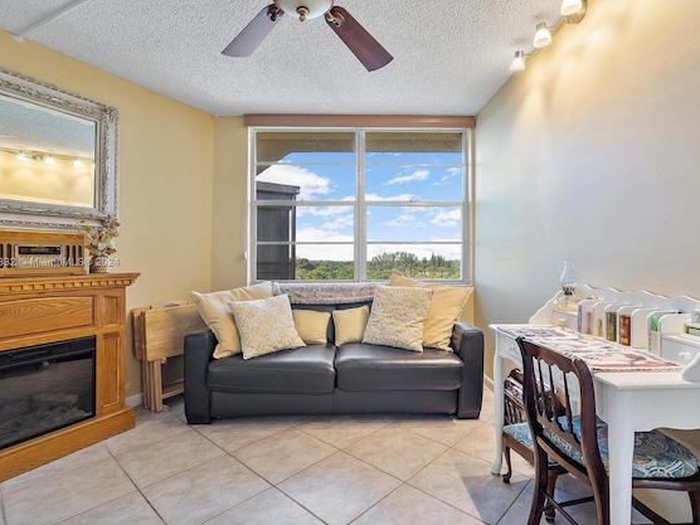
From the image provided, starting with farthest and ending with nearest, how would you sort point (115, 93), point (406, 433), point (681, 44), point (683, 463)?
point (115, 93) > point (406, 433) > point (681, 44) > point (683, 463)

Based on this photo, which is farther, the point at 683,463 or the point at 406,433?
the point at 406,433

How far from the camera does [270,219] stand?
12.6 ft

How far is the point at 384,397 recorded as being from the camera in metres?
2.55

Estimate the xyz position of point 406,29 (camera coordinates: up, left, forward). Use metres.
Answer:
(1.50, -0.36, 2.24)

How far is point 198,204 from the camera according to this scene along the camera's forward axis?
140 inches

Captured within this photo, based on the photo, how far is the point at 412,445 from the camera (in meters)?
2.22

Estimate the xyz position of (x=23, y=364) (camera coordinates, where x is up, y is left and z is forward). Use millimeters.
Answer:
(-593, 1895, 2098)

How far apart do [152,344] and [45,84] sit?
1.97m

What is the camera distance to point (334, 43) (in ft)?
7.89

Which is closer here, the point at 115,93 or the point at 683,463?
the point at 683,463

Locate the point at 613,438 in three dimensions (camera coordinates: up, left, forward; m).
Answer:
(-0.55, -0.83, 1.07)

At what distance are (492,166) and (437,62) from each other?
1081 millimetres

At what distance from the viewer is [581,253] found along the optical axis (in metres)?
1.97

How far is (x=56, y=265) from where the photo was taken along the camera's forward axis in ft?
7.44

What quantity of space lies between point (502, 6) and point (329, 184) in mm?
2230

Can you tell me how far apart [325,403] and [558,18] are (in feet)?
9.63

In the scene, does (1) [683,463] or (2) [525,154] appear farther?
(2) [525,154]

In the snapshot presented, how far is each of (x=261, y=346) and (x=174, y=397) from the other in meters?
1.12

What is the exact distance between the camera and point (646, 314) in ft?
4.67

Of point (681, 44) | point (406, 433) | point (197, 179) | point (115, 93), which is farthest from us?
point (197, 179)

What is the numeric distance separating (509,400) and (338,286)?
173 centimetres

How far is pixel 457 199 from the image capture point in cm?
378
